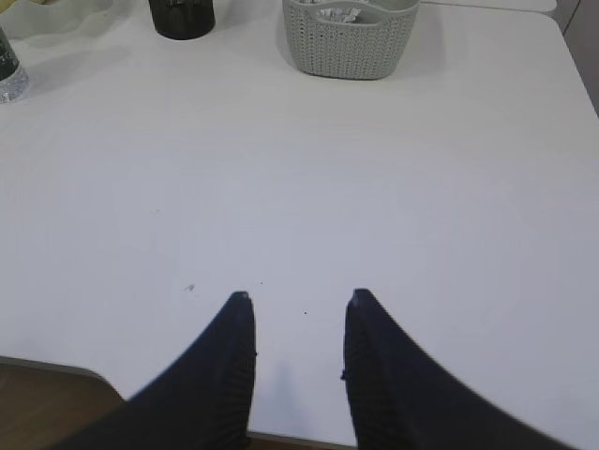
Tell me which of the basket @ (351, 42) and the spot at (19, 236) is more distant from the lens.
the basket @ (351, 42)
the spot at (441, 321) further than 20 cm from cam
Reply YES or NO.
YES
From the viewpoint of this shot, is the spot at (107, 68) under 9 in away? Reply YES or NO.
NO
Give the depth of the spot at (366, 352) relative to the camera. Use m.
0.091 m
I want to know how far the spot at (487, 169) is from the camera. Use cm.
45.3 cm
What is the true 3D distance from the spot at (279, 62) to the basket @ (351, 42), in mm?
107 mm
